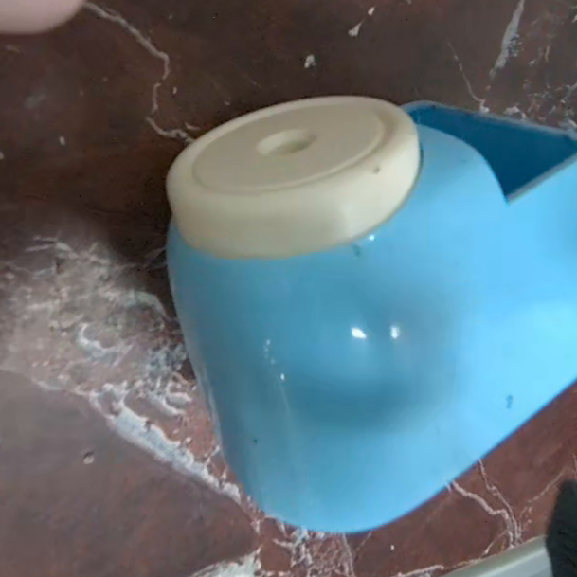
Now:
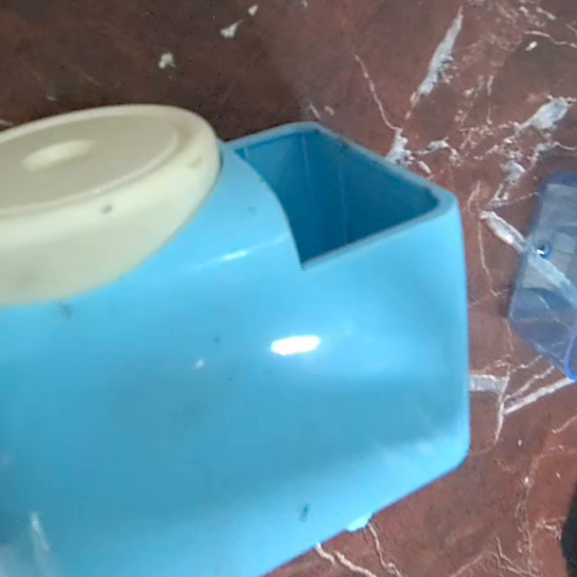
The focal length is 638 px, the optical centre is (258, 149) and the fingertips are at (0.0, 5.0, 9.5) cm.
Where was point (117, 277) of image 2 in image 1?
[385, 221]
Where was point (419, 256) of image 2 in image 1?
out of view
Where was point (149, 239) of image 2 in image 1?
[401, 190]
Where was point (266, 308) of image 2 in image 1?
[486, 236]
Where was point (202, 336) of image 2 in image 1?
[448, 262]
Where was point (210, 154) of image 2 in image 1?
[411, 125]
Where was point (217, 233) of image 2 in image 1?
[447, 180]
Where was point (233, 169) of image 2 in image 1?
[429, 135]
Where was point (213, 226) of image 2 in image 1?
[442, 176]
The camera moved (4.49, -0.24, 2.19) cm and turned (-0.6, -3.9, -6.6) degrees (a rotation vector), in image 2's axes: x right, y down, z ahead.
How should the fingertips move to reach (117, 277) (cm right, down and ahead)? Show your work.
Same point in image 1: (385, 221)
Lens distortion: small
With the camera's turn undone = (385, 221) rotated by (0.6, 3.9, 6.6) degrees = (422, 232)
Shift in x = 422 - 117 = 305 px
Pixels from centre = 422 - 258 = 164 px
Depth = (focal length × move right - pixels from centre × move ahead) / shift = (638 × 4.49 - 164 × 2.19) / 305 = (2864.62 - 359.16) / 305 = 2505.46 / 305 = 8.2 cm
Right of the camera = (x - centre x) × depth / focal length = (117 - 258) × 8.2 / 638 = -1.8 cm
Down from the camera = (y - centre y) × depth / focal length = (277 - 149) × 8.2 / 638 = 1.6 cm
From the fingertips = (right, down, depth) - fingertips = (-1.8, 1.6, 8.2) - (0.0, 5.0, 9.5) = (-1.8, -3.4, -1.3) cm
Between the fingers? no
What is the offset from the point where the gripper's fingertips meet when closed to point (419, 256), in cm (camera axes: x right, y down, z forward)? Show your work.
Same point in image 1: out of view, so can't triangulate
Depth ≈ 9.7 cm
Right of the camera = (x - centre x) × depth / focal length = (419 - 258) × 9.7 / 638 = 2.4 cm
Down from the camera = (y - centre y) × depth / focal length = (256 - 149) × 9.7 / 638 = 1.6 cm
From the fingertips = (right, down, depth) - fingertips = (2.4, 1.6, 9.7) - (0.0, 5.0, 9.5) = (2.4, -3.4, 0.2) cm
Between the fingers? no
